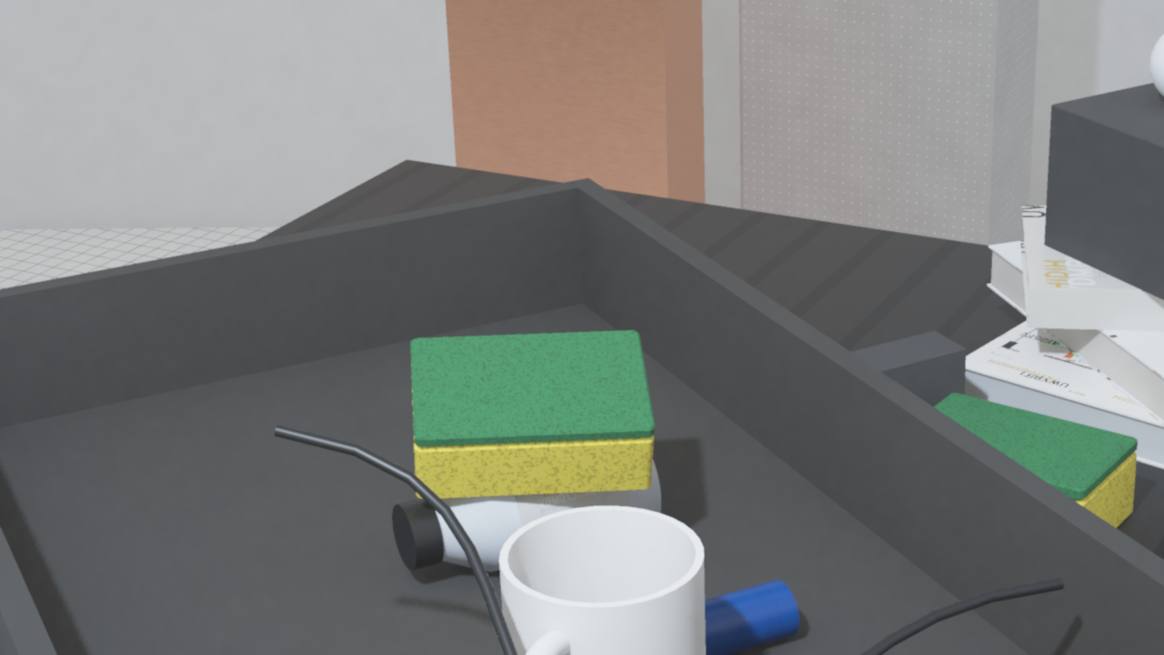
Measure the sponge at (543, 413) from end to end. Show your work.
Real span ~ 10.3 cm
Opposite edges: (413, 418), (651, 409)
Apparent span = sqrt((651 - 413)**2 + (418 - 409)**2) = 238 px
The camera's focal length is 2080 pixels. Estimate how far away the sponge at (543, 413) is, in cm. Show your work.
Depth = focal length * real span / apparent span = 2080 * 10.3 / 238 = 90.0 cm
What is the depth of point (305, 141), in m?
3.376
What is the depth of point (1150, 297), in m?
1.040
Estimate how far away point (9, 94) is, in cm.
338.3
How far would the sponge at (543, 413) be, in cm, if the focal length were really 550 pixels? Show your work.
Depth = focal length * real span / apparent span = 550 * 10.3 / 238 = 23.8 cm
